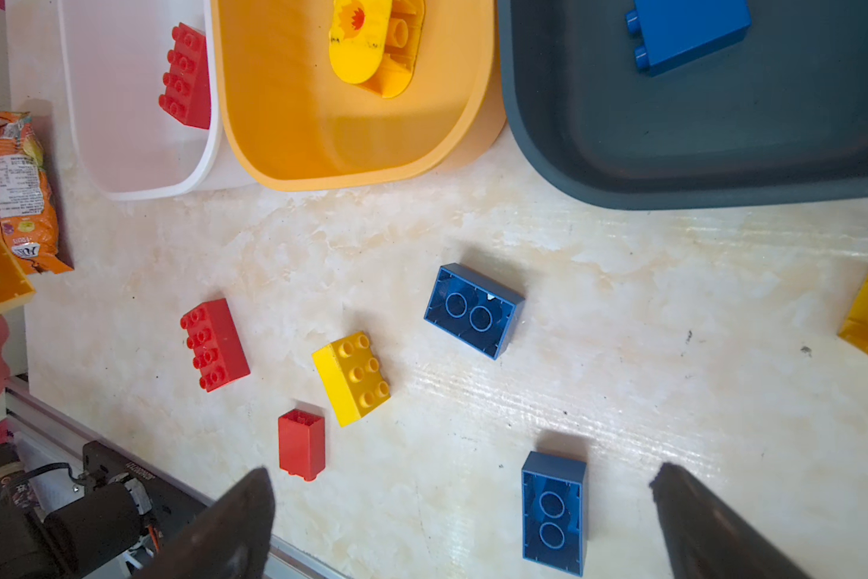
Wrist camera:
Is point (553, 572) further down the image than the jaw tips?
Yes.
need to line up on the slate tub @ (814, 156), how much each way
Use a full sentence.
To point right at the slate tub, I need to shift 14.8 centimetres to the right and 5.0 centimetres up.
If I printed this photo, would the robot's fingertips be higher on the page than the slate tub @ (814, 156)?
No.
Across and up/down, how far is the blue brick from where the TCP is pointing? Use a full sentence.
Centering the claw on the blue brick means moving it 9.7 centimetres to the right and 10.0 centimetres up.
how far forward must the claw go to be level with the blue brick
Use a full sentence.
The approach-axis offset between the TCP and the blue brick is 13.2 centimetres.
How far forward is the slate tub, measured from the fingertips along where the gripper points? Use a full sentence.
The axial distance from the jaws to the slate tub is 10.4 centimetres.
